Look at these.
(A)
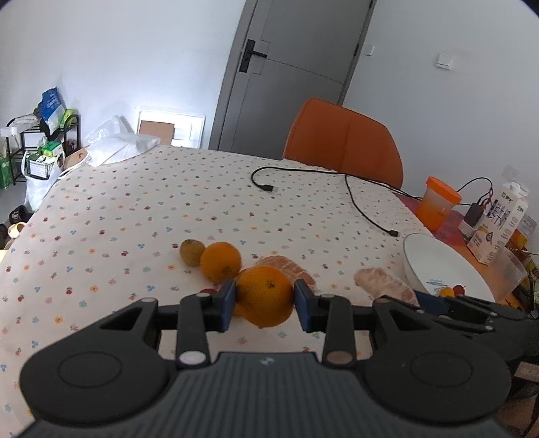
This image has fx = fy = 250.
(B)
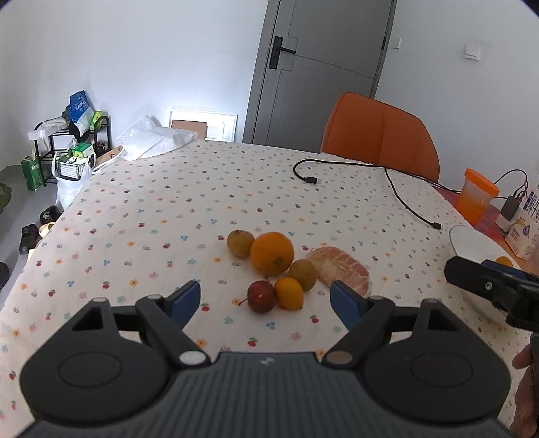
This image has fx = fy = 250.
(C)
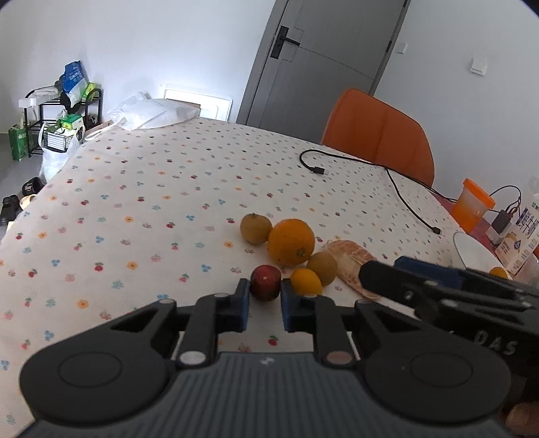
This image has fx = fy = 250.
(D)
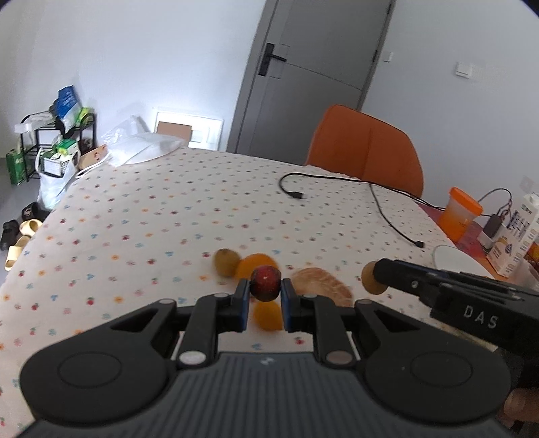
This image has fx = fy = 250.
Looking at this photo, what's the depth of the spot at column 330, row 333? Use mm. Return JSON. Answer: {"answer_mm": 71}
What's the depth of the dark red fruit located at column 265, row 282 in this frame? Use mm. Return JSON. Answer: {"answer_mm": 140}
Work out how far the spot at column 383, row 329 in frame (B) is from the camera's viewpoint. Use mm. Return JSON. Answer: {"answer_mm": 76}
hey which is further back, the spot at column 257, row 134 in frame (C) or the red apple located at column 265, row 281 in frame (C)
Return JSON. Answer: {"answer": "spot at column 257, row 134 in frame (C)"}
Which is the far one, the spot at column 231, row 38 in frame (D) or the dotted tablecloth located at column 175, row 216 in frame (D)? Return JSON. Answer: {"answer": "spot at column 231, row 38 in frame (D)"}
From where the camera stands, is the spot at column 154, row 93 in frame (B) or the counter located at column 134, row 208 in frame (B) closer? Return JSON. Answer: {"answer": "counter located at column 134, row 208 in frame (B)"}
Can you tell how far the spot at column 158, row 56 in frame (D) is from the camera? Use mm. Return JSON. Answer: {"answer_mm": 1244}
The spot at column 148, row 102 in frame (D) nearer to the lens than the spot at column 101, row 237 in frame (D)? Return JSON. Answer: {"answer": false}
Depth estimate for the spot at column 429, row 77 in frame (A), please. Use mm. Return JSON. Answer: {"answer_mm": 915}
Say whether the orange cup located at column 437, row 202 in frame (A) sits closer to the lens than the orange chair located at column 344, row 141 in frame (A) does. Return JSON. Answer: {"answer": true}
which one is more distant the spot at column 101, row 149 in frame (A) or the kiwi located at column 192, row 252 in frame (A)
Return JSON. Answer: {"answer": "spot at column 101, row 149 in frame (A)"}
